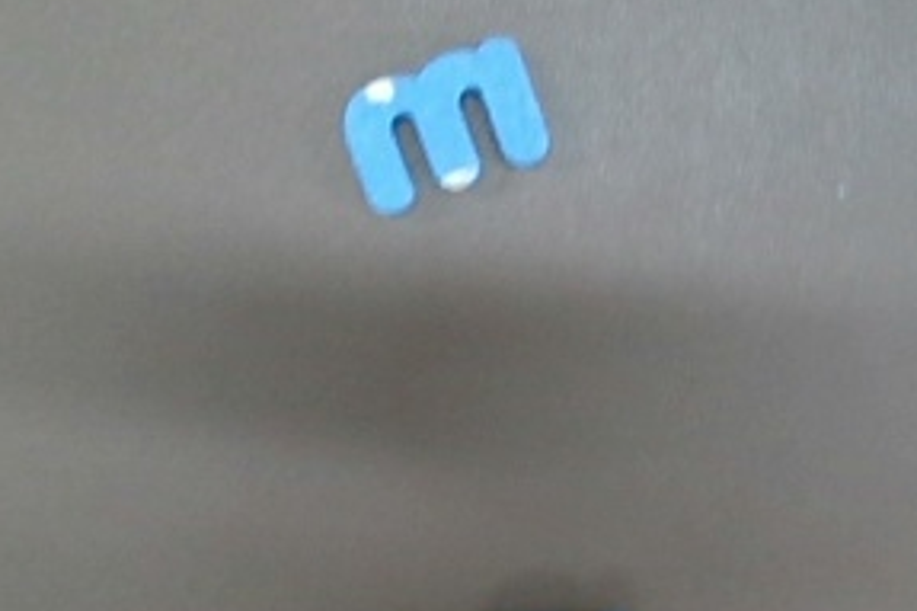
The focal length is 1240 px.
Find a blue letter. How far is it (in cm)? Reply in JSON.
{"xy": [429, 97], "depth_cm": 23.0}
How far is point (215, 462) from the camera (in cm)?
25.0
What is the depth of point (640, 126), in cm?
23.9
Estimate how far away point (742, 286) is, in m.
0.245
